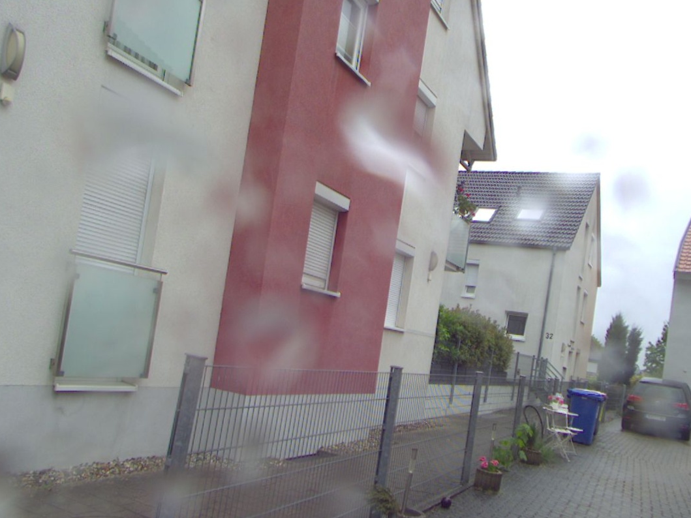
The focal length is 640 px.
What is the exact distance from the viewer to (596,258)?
104ft

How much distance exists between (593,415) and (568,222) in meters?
14.7

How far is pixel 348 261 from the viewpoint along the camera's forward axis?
8820mm

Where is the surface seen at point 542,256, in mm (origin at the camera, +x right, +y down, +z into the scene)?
(7729, -86, 25166)

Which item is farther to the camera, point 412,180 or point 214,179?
point 412,180

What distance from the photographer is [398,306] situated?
1197cm

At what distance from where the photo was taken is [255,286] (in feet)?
23.7

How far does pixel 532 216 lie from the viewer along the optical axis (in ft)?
99.9

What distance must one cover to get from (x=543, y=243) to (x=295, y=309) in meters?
19.4

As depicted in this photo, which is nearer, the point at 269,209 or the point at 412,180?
the point at 269,209

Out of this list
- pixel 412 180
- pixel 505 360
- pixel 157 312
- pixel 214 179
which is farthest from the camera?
pixel 505 360

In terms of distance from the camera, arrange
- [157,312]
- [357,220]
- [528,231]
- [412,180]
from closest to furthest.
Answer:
[157,312]
[357,220]
[412,180]
[528,231]

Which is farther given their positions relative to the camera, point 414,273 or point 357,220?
point 414,273

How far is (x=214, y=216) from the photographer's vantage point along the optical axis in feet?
23.7

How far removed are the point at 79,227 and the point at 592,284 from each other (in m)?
29.8

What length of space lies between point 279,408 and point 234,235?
2.05 metres

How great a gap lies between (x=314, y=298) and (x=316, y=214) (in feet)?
3.43

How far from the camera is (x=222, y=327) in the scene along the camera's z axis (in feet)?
24.0

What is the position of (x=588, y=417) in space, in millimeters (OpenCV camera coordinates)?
(4983, 3111, 12837)

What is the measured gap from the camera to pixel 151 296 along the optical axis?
21.1ft

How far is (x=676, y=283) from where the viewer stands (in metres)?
27.0

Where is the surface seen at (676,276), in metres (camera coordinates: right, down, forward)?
(13.90, 0.70, 26.61)

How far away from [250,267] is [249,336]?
2.48ft
